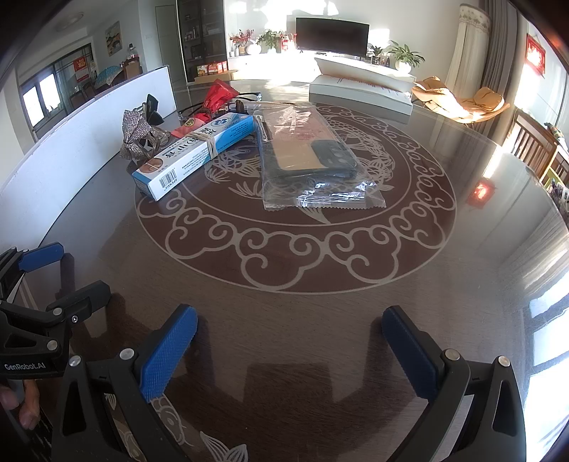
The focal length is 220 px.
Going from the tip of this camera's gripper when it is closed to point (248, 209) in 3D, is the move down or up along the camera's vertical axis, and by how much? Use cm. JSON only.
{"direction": "up", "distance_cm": 5.8}

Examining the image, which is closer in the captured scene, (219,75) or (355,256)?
(355,256)

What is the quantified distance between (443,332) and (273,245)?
0.117m

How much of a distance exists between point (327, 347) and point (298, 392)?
26 mm

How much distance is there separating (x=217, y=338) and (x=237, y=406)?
1.42 inches

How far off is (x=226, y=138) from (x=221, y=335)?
0.580 ft

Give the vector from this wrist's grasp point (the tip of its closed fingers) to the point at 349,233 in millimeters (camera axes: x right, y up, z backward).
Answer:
(38, 41, -8)

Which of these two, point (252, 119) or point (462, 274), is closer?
point (462, 274)

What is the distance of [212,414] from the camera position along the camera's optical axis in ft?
0.238

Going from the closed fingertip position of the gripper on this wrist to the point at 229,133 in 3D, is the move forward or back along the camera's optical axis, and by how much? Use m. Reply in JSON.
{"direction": "forward", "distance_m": 0.063}

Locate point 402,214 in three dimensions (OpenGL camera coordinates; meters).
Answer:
(0.086, 0.020, -0.150)

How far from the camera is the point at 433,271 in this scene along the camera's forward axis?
0.120 m

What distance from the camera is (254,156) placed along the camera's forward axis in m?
0.192

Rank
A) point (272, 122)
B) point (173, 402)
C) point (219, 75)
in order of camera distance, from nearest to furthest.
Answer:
point (173, 402) → point (272, 122) → point (219, 75)

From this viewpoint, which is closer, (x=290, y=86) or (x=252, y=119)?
(x=252, y=119)

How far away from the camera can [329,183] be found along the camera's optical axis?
16.4cm

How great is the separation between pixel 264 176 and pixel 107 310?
0.155 metres

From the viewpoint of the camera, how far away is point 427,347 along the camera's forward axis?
65 mm

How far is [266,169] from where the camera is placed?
0.566ft

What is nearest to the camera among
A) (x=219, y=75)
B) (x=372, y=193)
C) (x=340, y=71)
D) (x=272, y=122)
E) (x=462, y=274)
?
(x=462, y=274)

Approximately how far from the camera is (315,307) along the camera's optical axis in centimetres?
10.8

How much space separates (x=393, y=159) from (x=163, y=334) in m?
0.239

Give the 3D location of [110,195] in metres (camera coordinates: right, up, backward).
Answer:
(-0.185, 0.046, -0.167)

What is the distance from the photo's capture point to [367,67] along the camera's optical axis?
1.839 metres

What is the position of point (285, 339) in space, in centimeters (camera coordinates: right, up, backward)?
(-0.2, -4.8, -9.8)

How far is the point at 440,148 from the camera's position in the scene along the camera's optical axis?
235mm

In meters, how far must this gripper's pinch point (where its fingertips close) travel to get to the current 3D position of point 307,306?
0.022
